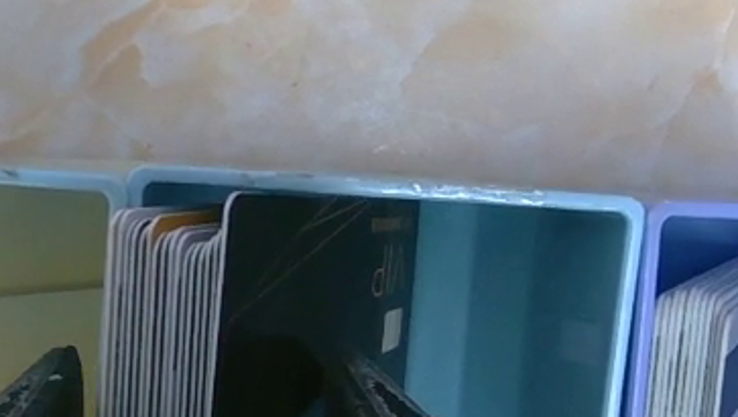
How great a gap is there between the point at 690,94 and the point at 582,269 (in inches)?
3.33

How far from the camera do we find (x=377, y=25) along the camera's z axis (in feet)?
0.654

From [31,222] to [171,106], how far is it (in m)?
0.055

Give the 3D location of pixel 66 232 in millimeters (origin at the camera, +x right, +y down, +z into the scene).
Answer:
(-54, 4, 151)

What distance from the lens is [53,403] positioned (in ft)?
0.364

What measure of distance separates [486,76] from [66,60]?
0.094 m

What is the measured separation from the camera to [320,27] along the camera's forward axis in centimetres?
19.7

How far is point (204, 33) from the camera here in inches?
7.57

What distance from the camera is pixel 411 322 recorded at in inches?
7.73

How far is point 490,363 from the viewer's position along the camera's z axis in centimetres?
18.3

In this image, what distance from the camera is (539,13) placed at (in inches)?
8.10

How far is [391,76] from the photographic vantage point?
201mm

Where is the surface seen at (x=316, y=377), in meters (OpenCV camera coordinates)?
(-0.009, 0.027, 0.140)

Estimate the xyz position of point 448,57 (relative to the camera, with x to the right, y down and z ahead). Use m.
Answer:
(0.017, -0.033, 0.203)

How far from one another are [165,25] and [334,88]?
4.0 cm

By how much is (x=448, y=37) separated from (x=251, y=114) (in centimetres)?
4.7

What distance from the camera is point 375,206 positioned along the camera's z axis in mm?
159
